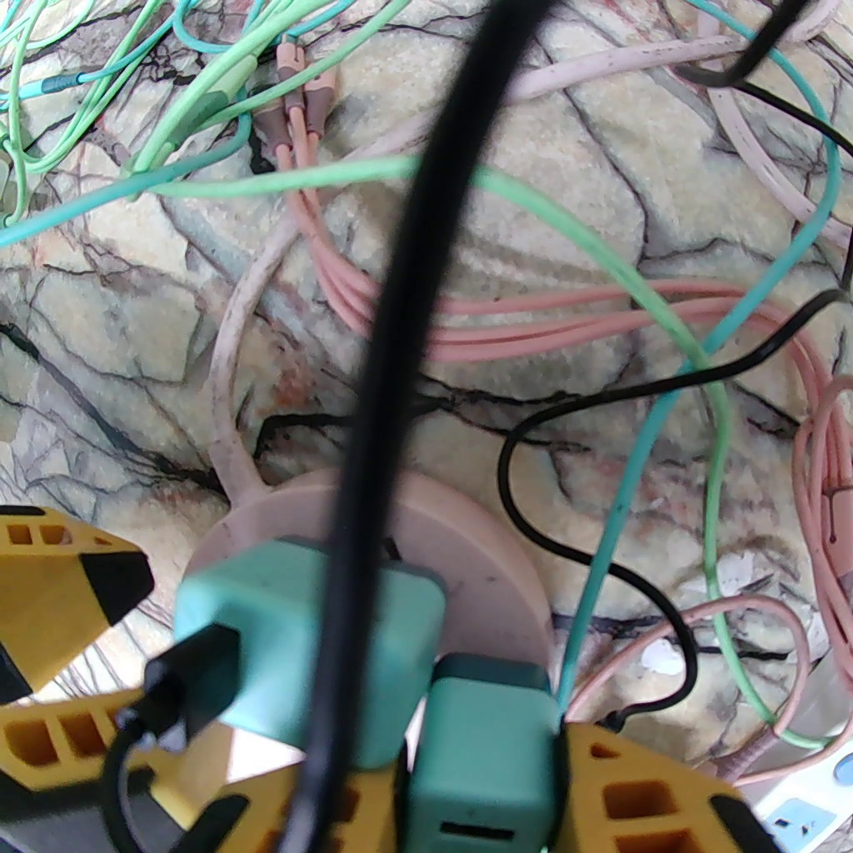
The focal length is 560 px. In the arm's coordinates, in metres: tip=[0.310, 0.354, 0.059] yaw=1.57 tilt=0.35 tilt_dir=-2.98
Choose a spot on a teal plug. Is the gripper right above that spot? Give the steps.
Teal plug: pixel (483, 789)
Spot straight below the gripper: (493, 710)
Offset right in the image ≈ 0.000 m
Offset up in the image ≈ 0.001 m
Image right, in the arm's axes = (cos(yaw), sin(yaw)) = (cos(1.57), sin(1.57)) = (0.001, 1.000)
Image up, in the arm's axes = (-sin(yaw), cos(yaw)) = (-1.000, 0.001)
Move = offset right × image right + offset up × image up = 0.000 × (0.001, 1.000) + 0.001 × (-1.000, 0.001) = (-0.001, 0.000) m
New position = tip + move = (0.310, 0.354) + (-0.001, 0.000) = (0.309, 0.354) m
Length of the move = √((-0.001)² + 0.000²) = 0.001 m
Lined up (within 0.02 m)? 0.001 < 0.02, so yes
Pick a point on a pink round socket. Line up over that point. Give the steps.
Pink round socket: pixel (497, 614)
Spot straight below the gripper: (493, 710)
Offset right in the image ≈ 0.000 m
Offset up in the image ≈ 0.008 m
Image right, in the arm's axes = (cos(yaw), sin(yaw)) = (cos(1.57), sin(1.57)) = (0.001, 1.000)
Image up, in the arm's axes = (-sin(yaw), cos(yaw)) = (-1.000, 0.001)
Move = offset right × image right + offset up × image up = 0.000 × (0.001, 1.000) + 0.008 × (-1.000, 0.001) = (-0.008, 0.000) m
New position = tip + move = (0.310, 0.354) + (-0.008, 0.000) = (0.302, 0.354) m
Length of the move = √((-0.008)² + 0.000²) = 0.008 m
Already lined up (within 0.02 m)? 0.008 < 0.02, so yes
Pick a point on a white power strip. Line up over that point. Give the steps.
White power strip: pixel (801, 806)
Spot straight below the gripper: (493, 710)
Offset right in the image ≈ 0.097 m
Offset up in the image ≈ -0.073 m
Image right, in the arm's axes = (cos(yaw), sin(yaw)) = (cos(1.57), sin(1.57)) = (0.001, 1.000)
Image up, in the arm's axes = (-sin(yaw), cos(yaw)) = (-1.000, 0.001)
Move = offset right × image right + offset up × image up = 0.097 × (0.001, 1.000) + (-0.073) × (-1.000, 0.001) = (0.073, 0.097) m
New position = tip + move = (0.310, 0.354) + (0.073, 0.097) = (0.383, 0.451) m
Length of the move = √(0.073² + 0.097²) = 0.121 m
Already lined up (within 0.02 m)? 0.121 ≥ 0.02, so no
